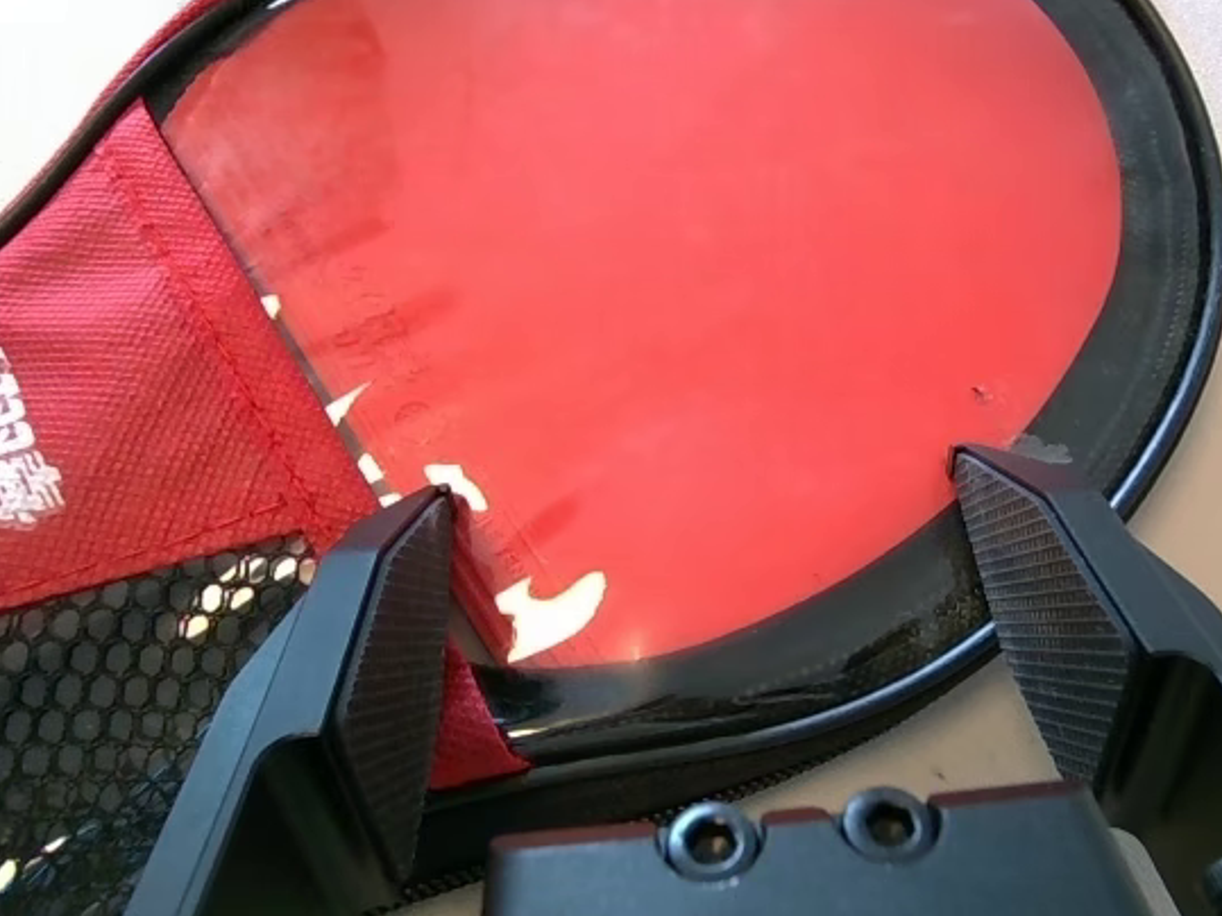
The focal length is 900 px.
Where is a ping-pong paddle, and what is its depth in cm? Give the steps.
Pixel: (679, 243)
Edge pixels: (354, 429), (1027, 0)
Apparent span = √((1027 − 354)² + (429 − 0)²) = 798 px
Physical span ≈ 13.6 cm
Depth = focal length × physical span / apparent span = 900 × 13.6 / 798 = 15.3 cm
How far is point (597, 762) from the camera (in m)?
0.118
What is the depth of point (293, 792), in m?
0.074
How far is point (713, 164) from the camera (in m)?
0.144
